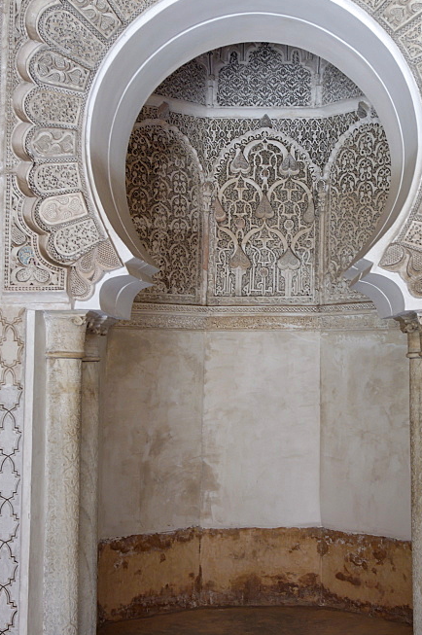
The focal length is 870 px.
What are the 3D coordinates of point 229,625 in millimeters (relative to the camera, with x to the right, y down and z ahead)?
(130, 2082, 5941)

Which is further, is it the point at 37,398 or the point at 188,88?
the point at 188,88

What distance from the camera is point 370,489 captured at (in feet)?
20.0

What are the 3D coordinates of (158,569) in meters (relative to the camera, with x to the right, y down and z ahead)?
(-0.37, 1.79, 6.25)

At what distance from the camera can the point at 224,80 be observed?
258 inches

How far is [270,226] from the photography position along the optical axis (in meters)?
6.58

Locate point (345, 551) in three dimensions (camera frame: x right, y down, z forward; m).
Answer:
(0.97, 1.69, 6.27)

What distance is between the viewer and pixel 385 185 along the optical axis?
6.08m

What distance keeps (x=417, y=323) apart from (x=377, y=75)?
4.21 feet

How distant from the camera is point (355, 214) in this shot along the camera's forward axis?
20.7ft

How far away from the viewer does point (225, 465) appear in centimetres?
648

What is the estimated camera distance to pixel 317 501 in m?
6.45

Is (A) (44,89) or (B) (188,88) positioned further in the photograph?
(B) (188,88)

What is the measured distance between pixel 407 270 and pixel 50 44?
196 centimetres

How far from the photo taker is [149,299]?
6.27 meters

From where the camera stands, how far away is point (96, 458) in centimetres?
448

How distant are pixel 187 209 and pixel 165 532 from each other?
7.74ft

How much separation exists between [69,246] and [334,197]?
3.03 metres

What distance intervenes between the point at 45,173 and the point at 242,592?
374 centimetres

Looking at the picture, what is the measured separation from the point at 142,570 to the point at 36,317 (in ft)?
9.17

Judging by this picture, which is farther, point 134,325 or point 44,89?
point 134,325
